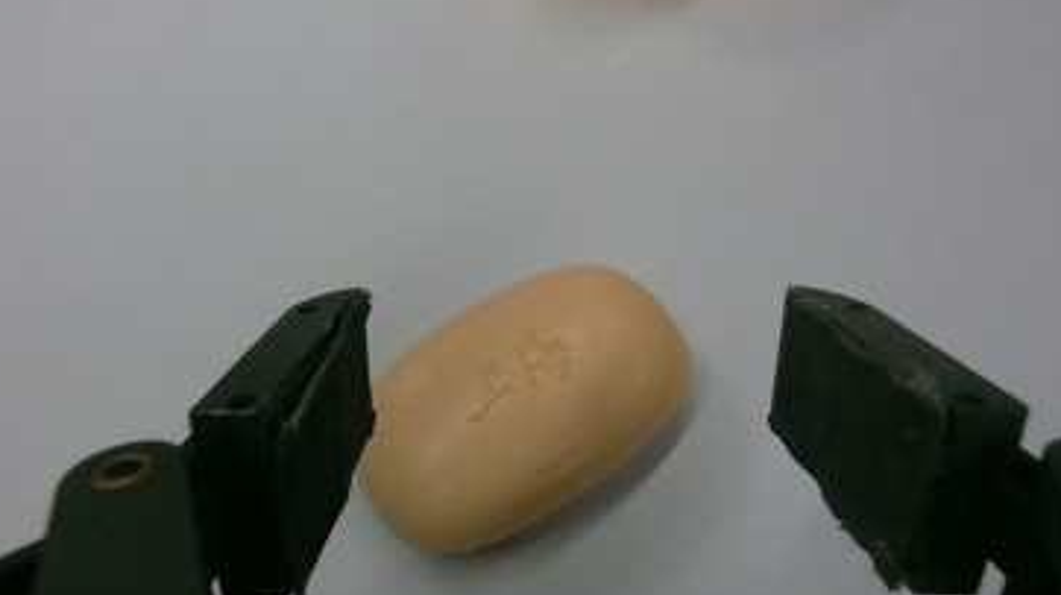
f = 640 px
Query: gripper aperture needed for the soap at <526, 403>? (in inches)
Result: About 2.3 inches
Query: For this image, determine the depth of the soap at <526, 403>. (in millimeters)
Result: About 160 millimeters
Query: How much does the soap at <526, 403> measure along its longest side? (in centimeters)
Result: About 9.3 centimeters
